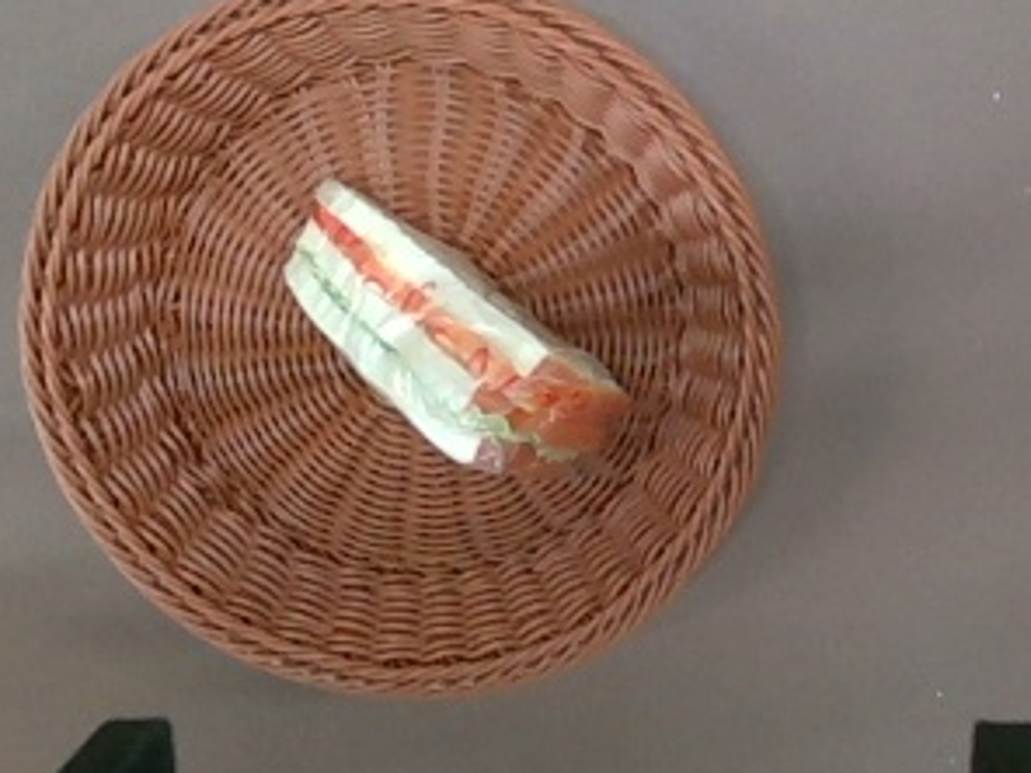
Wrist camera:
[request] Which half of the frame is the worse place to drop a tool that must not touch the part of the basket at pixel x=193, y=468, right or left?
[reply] left
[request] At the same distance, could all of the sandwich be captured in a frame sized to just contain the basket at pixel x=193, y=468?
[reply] yes
